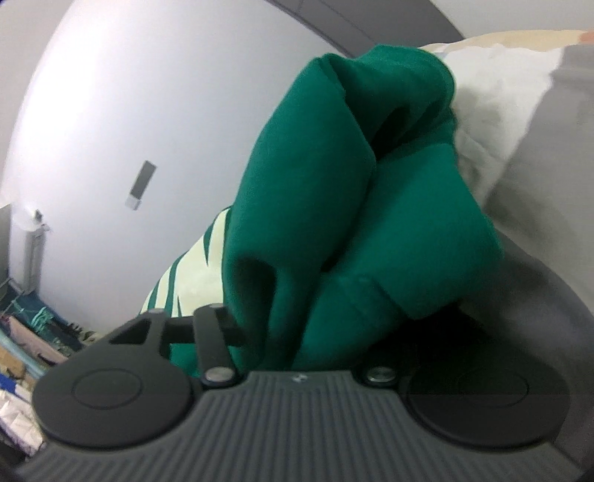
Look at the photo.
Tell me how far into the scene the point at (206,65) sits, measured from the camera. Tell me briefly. Maybe 1.60 m.
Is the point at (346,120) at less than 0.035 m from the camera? no
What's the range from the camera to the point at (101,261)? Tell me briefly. Roughly 1.86 m.
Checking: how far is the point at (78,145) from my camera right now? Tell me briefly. Estimated at 1.54 m.
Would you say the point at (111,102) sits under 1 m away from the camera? no
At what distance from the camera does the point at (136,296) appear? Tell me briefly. Roughly 2.02 m from the viewpoint.
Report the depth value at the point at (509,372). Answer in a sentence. It's roughly 0.05 m from the lens.
